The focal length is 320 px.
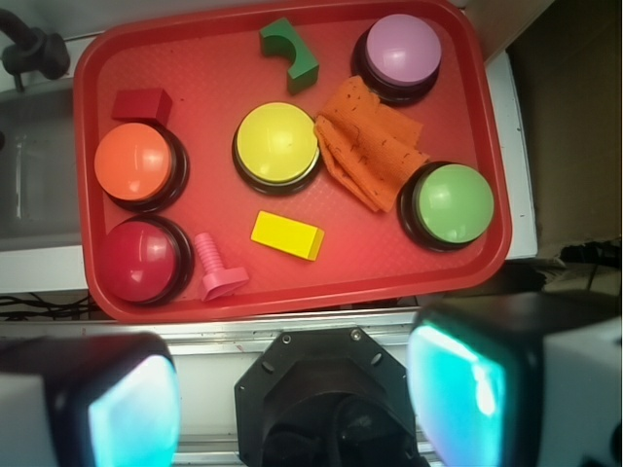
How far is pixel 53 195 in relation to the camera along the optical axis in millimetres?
316

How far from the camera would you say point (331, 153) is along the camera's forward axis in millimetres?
283

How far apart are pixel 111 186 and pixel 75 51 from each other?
16.3 centimetres

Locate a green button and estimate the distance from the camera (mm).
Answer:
(454, 203), 279 mm

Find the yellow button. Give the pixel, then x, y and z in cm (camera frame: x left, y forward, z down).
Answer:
(276, 145), at (1.6, 27.3, -7.9)

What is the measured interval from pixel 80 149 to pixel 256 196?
6.83 inches

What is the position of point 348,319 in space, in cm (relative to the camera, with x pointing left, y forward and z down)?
(-4.9, 29.7, 7.6)

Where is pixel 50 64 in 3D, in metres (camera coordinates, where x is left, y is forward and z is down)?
(0.236, 0.282, -0.166)

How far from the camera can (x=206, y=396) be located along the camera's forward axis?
11.75 inches

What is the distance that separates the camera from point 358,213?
0.31 m

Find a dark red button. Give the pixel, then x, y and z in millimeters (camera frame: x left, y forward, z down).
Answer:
[140,257], at (135, 275, 17)

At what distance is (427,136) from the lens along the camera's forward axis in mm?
314

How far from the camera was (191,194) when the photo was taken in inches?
12.10

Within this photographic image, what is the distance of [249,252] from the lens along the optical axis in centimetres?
30.7

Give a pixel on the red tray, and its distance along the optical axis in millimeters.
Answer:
(89, 175), 295 millimeters

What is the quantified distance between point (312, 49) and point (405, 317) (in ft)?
0.91

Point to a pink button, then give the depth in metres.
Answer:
[403,49], 0.280 metres

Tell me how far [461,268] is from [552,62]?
0.22m

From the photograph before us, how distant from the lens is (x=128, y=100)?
29.3cm

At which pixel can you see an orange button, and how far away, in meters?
(132, 161), 0.273 meters
